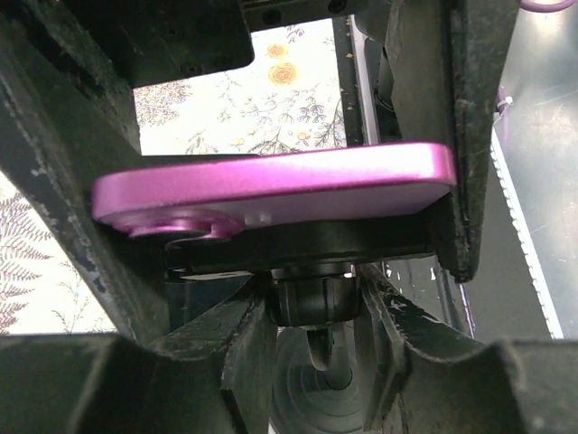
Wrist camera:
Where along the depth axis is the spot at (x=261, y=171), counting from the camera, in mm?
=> 68mm
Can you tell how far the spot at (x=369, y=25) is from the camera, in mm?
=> 314mm
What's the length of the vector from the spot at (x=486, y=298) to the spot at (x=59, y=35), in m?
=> 0.314m
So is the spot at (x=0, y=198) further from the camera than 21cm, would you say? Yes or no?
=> yes
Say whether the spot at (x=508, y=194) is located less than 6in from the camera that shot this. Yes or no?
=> no
